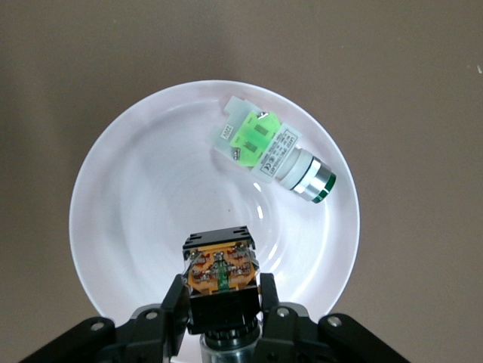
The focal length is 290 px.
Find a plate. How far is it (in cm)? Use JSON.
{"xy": [155, 185], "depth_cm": 19.7}
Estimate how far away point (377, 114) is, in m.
0.209
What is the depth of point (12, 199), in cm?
19.5
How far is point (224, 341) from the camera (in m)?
0.136
